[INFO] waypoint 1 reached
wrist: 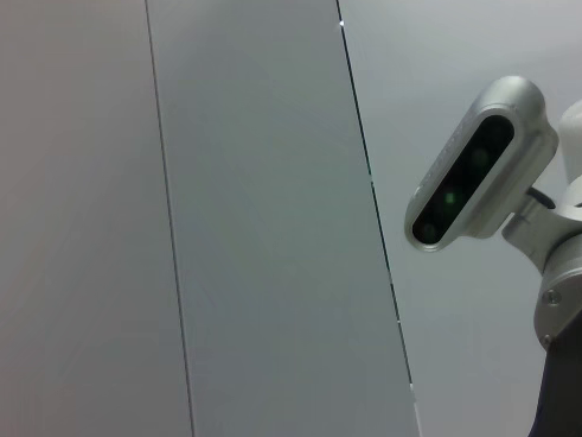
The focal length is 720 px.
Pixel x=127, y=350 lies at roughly 20.8 in from the camera.
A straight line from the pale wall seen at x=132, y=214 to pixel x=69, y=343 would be 4.7 in long.
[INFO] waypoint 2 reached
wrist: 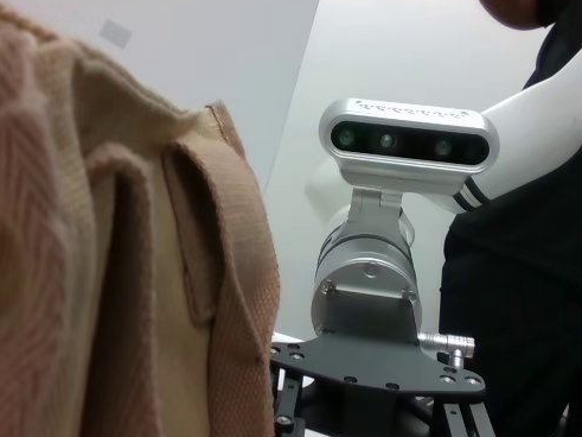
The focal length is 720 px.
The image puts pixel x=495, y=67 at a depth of 49.5 in.
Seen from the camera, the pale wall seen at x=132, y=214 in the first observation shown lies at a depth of 22.1 in.
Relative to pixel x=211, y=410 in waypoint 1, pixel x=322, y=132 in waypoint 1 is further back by 10.1 in.
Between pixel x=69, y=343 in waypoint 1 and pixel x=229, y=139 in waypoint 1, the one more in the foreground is pixel x=69, y=343 in waypoint 1.
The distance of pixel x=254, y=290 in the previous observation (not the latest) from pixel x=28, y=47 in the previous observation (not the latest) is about 11.5 in.
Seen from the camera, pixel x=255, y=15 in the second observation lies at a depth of 28.3 in.
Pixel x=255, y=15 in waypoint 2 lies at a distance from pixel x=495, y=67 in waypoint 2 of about 26.2 in.
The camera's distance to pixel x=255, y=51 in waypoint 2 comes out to 28.4 in.
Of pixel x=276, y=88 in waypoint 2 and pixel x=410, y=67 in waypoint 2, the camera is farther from pixel x=410, y=67 in waypoint 2.
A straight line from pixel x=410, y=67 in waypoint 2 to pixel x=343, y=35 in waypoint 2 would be 5.1 in long.
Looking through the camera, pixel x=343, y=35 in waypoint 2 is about 47.6 in away.
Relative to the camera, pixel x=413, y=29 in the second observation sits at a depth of 48.4 in.
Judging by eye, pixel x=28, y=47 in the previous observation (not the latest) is 20.0 in from the camera.
